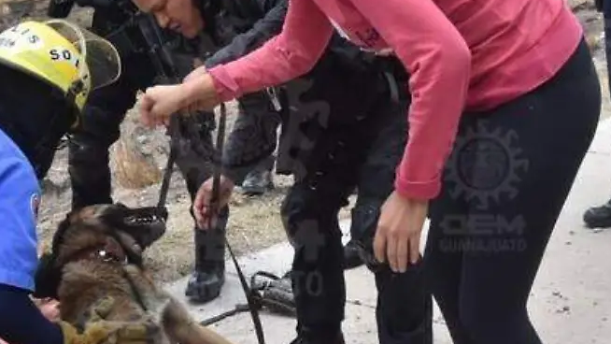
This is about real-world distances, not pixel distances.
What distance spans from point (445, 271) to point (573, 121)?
513 mm

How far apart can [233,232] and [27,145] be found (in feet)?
10.3

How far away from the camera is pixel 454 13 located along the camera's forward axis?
2.86 metres

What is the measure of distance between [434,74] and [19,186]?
3.57 ft

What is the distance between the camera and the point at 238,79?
3.43 metres

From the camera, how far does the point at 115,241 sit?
4018 mm

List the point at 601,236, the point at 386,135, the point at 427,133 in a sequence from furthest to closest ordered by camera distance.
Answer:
the point at 601,236, the point at 386,135, the point at 427,133

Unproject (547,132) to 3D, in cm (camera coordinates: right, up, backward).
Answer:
(57, 9, -288)

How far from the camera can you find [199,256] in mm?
5486

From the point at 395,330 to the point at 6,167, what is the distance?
4.87 ft

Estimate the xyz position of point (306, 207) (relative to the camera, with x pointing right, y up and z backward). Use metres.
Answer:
(0.00, -0.13, -4.26)

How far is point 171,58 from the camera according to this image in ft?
16.3

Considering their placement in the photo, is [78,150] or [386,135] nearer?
[386,135]

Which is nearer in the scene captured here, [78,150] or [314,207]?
[314,207]

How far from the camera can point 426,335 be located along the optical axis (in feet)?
13.0

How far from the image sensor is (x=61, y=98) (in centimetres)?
331

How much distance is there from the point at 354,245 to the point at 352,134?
65 cm

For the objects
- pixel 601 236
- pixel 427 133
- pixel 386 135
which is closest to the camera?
pixel 427 133

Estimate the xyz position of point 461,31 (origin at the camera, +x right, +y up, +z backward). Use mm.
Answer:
(366, 329, -2870)

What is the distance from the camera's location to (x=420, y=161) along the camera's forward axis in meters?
2.72

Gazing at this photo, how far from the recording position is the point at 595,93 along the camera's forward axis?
2984mm

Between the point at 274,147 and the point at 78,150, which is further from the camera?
the point at 78,150

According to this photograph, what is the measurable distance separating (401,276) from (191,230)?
9.30 feet
